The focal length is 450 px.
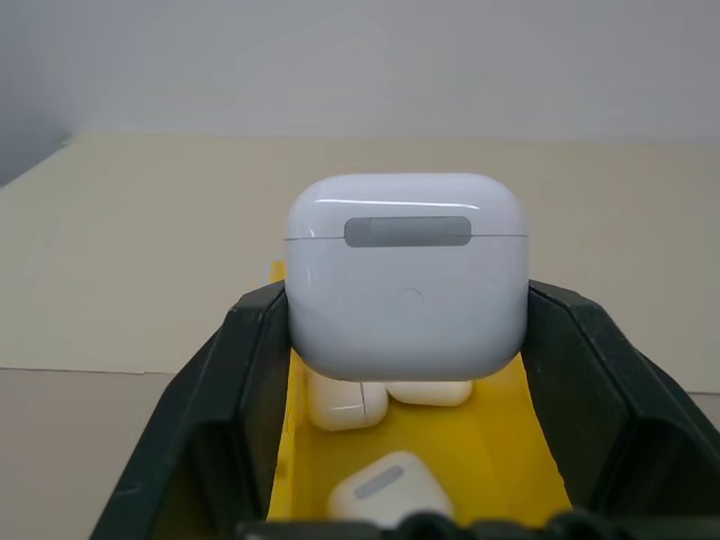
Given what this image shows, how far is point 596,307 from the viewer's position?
0.251 ft

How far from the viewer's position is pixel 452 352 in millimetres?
85

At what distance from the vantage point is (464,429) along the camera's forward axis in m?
0.23

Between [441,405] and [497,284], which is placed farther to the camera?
[441,405]

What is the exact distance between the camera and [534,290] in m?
0.09

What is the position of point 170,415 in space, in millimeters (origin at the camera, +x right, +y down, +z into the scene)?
(-27, 20, 62)

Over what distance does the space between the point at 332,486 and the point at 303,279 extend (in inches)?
5.93

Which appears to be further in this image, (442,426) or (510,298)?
(442,426)

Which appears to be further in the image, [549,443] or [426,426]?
[426,426]

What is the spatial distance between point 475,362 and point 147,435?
58 mm

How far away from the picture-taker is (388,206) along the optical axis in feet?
0.28

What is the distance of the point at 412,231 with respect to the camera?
84mm

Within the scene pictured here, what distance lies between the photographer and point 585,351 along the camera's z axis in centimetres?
6.8

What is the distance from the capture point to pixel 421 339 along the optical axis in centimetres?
8.6

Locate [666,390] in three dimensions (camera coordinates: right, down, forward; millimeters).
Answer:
(43, 17, 62)

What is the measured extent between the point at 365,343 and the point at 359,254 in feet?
0.06

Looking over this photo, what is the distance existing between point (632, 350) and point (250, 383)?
5.8 centimetres

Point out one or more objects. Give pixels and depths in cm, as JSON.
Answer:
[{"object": "white case", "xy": [404, 276], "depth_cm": 8.5}]
